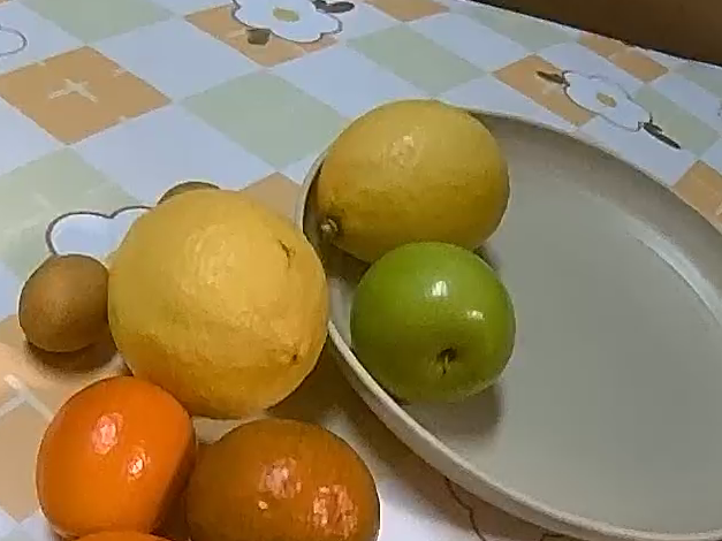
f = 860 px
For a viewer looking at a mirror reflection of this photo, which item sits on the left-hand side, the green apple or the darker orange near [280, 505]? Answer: The green apple
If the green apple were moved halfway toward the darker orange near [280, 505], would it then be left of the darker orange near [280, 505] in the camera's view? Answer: No
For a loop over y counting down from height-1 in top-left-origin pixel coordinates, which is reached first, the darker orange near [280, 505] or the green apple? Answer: The darker orange
